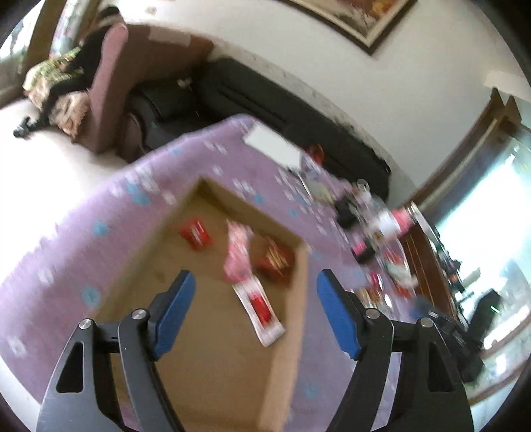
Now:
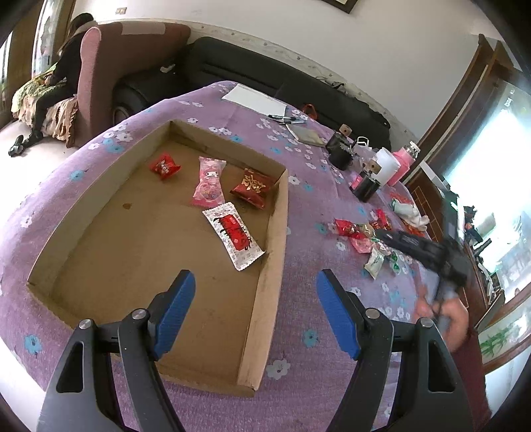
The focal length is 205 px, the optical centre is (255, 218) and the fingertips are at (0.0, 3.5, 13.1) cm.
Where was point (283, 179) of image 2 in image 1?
[300, 250]
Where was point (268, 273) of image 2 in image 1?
[287, 347]
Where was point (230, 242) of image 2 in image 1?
[257, 318]
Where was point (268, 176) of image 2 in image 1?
[287, 246]
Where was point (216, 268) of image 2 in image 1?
[244, 341]
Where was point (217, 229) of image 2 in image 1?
[246, 306]
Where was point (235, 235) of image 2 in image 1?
[262, 314]
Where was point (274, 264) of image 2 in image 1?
[292, 338]
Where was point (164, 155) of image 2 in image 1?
[193, 217]
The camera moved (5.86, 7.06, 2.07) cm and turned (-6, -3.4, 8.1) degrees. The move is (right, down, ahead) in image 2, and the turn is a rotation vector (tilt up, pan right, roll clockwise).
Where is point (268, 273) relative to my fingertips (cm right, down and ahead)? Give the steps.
Same point in image 1: (287, 347)
Lens distortion: too large to triangulate
Estimated depth: about 20.5 cm
Right of the camera: about 1.3 cm
Down from the camera: about 5.7 cm
Offset = (right, down, depth) - fingertips = (1.3, 5.7, 20.5) - (0.0, 3.5, 13.1) = (1.3, 2.2, 7.4) cm
Between the fingers? no
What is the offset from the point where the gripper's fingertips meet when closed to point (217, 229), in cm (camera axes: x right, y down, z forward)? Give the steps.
Same point in image 1: (246, 306)
Lens distortion: too large to triangulate
Estimated depth: about 21.7 cm
Right of the camera = (x - centre x) * depth / focal length = (217 - 255) * 21.7 / 205 = -4.0 cm
Down from the camera = (y - centre y) * depth / focal length = (229 - 218) * 21.7 / 205 = 1.2 cm
Offset = (right, down, depth) - fingertips = (-4.0, 1.2, 21.7) - (0.0, 3.5, 13.1) = (-4.0, -2.3, 8.6) cm
Between the fingers? no
